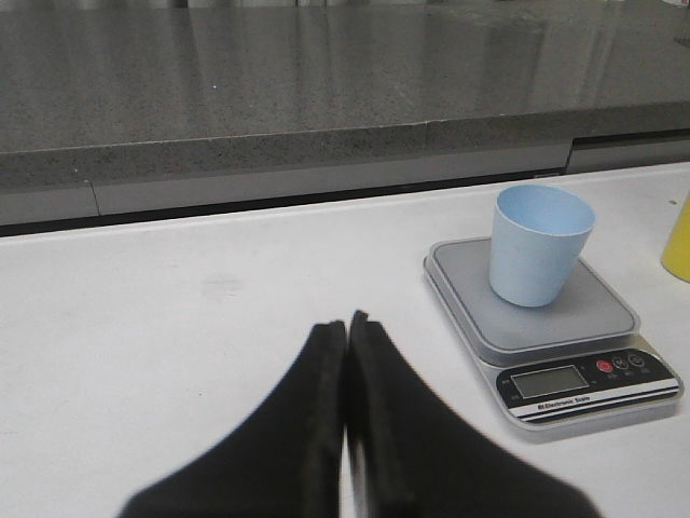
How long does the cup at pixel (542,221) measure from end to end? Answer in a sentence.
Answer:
Lengthwise, the cup at pixel (542,221) comes in at around 0.101 m.
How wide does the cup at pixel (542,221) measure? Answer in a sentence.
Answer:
The real-world width of the cup at pixel (542,221) is close to 0.067 m.
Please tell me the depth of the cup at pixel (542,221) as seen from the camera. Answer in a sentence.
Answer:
The distance from the camera to the cup at pixel (542,221) is 0.453 m.
